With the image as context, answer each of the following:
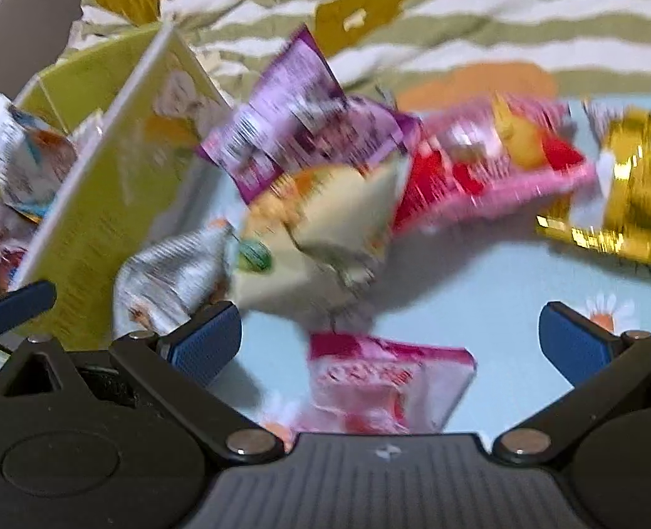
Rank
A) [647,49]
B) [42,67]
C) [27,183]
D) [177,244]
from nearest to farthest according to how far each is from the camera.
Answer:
[177,244] → [27,183] → [647,49] → [42,67]

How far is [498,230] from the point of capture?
0.273m

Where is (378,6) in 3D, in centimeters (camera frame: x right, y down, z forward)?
(8.9, -47.3, 76.4)

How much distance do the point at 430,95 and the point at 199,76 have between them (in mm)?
347

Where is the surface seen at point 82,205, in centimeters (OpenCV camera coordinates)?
(-17.3, -3.6, 29.7)

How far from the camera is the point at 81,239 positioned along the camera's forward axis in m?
0.301

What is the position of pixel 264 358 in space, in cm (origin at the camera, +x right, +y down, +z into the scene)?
(-4.1, 6.2, 30.2)

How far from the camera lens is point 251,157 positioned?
30.4 cm

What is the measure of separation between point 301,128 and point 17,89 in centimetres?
137.2

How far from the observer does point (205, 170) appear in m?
0.422

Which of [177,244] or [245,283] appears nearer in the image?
[245,283]

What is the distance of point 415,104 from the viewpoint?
2.016 ft

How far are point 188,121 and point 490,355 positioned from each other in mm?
313

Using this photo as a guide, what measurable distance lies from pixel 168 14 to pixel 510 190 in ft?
3.912

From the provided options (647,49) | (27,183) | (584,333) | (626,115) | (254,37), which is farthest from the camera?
(254,37)

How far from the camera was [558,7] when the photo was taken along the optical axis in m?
0.593

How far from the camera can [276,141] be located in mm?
293

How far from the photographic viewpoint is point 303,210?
0.240m

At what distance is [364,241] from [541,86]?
460 mm

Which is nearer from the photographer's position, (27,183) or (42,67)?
(27,183)

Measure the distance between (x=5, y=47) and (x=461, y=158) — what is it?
153.2 cm

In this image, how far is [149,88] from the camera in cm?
34.0

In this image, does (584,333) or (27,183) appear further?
(27,183)
